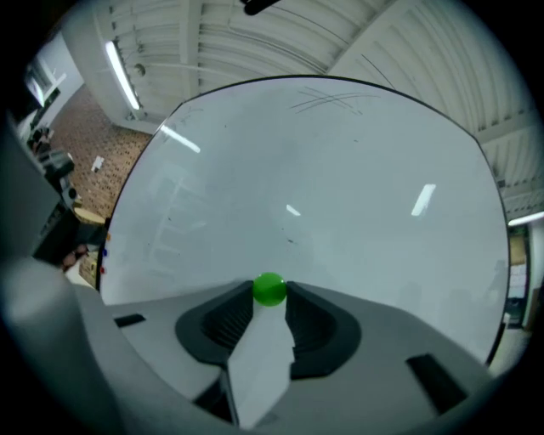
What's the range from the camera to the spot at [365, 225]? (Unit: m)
0.121 m
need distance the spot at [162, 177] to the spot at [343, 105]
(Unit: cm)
40.5 cm
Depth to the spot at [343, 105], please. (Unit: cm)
18.2 cm
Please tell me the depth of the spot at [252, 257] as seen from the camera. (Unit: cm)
13.7 cm
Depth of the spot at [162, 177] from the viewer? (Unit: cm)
22.8 cm
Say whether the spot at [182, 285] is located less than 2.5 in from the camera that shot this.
No
